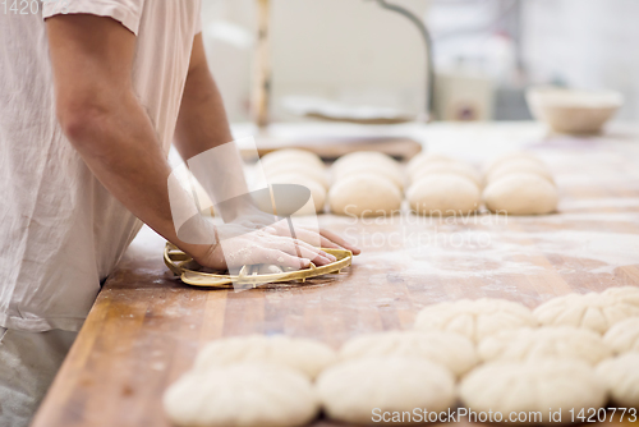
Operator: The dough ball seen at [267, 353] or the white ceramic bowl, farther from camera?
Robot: The white ceramic bowl
